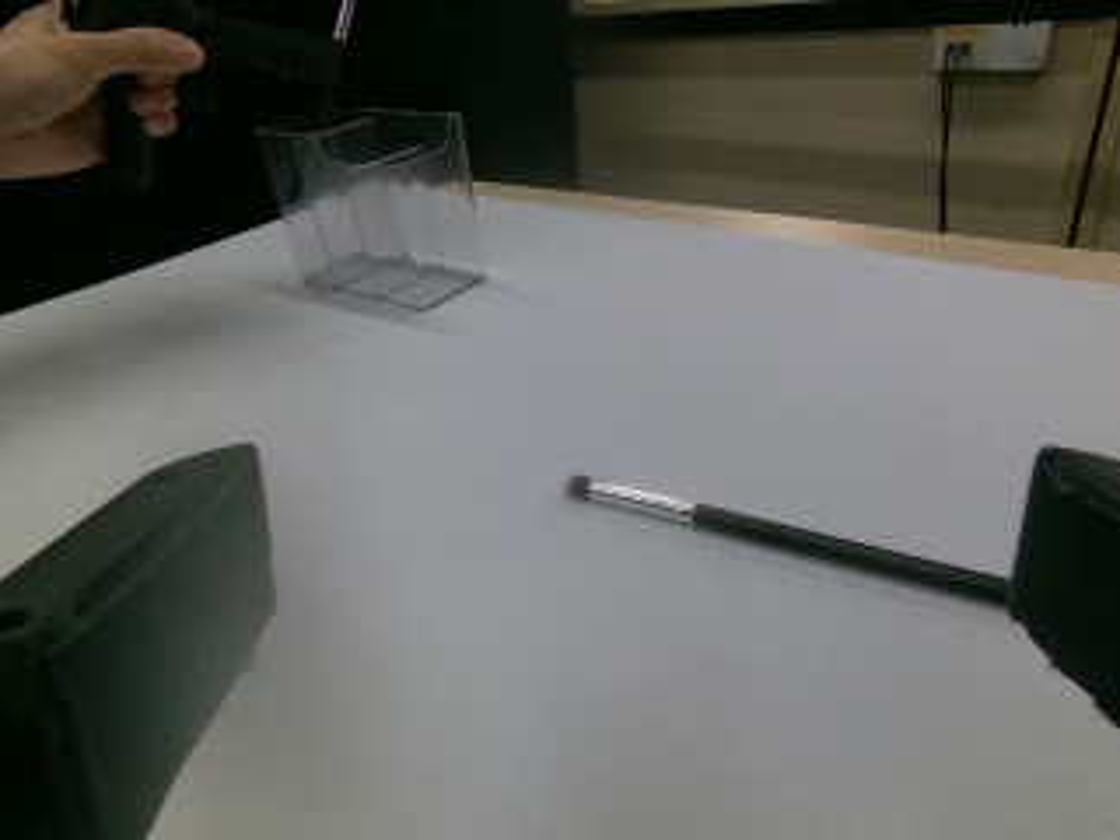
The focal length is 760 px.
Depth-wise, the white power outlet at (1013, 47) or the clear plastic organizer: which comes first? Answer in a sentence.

Measured from the camera, the closer of the white power outlet at (1013, 47) and the clear plastic organizer is the clear plastic organizer.

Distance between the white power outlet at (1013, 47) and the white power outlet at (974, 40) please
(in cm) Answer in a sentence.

The real-world distance between the white power outlet at (1013, 47) and the white power outlet at (974, 40) is approximately 6.0 cm.

